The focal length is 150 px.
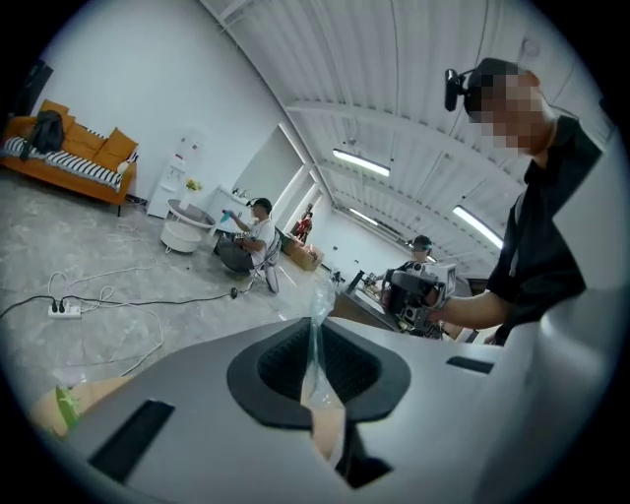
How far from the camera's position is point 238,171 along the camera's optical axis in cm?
260.7

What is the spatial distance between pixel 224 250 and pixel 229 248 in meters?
0.06

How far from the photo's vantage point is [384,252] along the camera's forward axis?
4881 mm

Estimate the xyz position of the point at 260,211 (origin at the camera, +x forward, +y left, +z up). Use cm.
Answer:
(175.5, 66.3, 44.5)

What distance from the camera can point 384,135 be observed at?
6.502 ft

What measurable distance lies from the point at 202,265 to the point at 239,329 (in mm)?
928

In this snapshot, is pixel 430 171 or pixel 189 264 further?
pixel 430 171

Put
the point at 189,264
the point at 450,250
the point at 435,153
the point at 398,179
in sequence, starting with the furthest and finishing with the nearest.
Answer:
the point at 450,250 > the point at 398,179 > the point at 435,153 > the point at 189,264

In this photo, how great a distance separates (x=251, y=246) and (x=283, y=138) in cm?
296.3

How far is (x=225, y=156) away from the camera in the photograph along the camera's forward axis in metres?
2.21

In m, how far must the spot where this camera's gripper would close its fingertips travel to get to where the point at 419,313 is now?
0.27

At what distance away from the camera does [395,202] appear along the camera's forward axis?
368.7cm

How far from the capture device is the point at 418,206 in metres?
3.06

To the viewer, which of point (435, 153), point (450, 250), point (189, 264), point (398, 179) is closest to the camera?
point (189, 264)

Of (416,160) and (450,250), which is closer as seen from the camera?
(416,160)

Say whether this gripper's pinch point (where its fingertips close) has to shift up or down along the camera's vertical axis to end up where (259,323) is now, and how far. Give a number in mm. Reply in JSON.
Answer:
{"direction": "down", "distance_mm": 700}

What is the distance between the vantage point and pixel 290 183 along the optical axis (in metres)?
4.15

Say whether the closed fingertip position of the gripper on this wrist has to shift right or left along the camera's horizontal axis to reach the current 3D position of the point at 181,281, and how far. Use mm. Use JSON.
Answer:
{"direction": "left", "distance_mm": 1227}

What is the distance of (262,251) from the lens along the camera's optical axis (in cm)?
168.9

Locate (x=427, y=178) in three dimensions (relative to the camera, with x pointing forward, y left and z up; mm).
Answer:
(2196, -2093, 1259)

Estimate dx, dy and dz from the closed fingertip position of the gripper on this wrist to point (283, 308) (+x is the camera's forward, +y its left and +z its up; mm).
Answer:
(1708, 407, -747)

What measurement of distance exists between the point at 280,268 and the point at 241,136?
2742 mm

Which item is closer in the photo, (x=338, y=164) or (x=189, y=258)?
(x=189, y=258)

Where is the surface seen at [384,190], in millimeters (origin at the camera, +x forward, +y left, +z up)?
(3383, -1765, 1417)

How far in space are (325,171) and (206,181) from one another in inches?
137.30

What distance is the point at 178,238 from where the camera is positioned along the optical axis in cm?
125.8

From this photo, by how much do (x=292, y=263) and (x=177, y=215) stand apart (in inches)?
125.85
